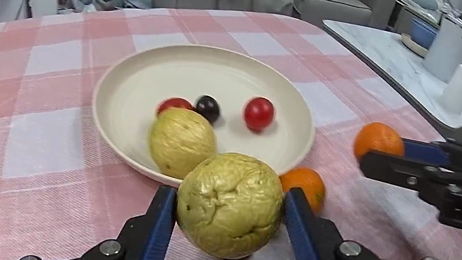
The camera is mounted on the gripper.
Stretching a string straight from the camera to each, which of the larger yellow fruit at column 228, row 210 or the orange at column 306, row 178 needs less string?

the larger yellow fruit

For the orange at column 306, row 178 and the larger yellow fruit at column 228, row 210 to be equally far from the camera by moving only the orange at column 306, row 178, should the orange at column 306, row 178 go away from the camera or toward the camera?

toward the camera

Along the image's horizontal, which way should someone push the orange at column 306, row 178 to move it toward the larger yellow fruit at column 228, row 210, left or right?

left

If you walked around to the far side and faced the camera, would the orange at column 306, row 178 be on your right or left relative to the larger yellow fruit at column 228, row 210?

left

